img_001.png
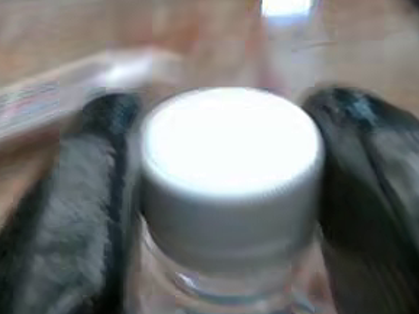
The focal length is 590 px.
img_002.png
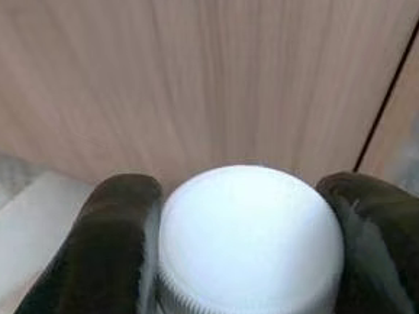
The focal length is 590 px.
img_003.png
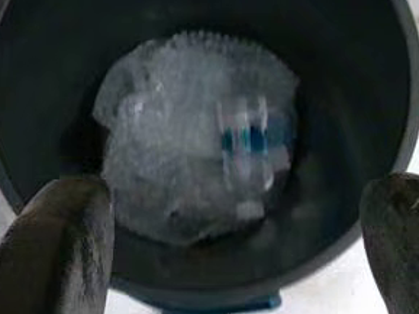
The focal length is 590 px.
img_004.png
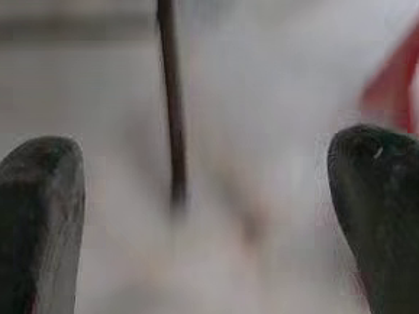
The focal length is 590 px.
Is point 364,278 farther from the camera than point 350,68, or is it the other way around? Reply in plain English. The farther one is point 350,68.
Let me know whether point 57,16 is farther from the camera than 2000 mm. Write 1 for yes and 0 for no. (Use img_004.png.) 0
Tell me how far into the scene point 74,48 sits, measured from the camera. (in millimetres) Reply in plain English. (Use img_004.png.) Somewhere near 841 mm.
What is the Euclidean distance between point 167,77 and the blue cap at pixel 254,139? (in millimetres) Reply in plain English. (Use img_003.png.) Around 113 mm.
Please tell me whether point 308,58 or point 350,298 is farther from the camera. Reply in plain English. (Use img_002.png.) Farther: point 308,58
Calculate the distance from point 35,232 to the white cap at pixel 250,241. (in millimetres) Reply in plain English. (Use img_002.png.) It comes to 766 mm.
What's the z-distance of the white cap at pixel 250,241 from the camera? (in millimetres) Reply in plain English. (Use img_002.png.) Close to 84 mm.
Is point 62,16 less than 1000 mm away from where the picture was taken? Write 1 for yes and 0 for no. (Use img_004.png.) 1
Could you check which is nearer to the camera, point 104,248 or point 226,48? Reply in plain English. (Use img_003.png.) Point 104,248 is the nearer one.
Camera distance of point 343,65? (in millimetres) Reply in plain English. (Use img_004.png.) It's about 846 mm away.
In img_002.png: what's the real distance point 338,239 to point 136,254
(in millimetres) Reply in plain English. 32 mm
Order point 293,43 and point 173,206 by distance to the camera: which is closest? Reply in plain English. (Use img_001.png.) Point 173,206 is the nearer one.
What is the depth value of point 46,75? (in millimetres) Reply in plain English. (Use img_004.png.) 824 mm, roughly.
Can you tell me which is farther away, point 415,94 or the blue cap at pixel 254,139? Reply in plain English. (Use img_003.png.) I think the blue cap at pixel 254,139.
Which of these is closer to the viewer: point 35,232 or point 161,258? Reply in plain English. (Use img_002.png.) Point 161,258, by the look of it.
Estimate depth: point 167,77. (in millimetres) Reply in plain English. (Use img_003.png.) Looks like 625 mm.
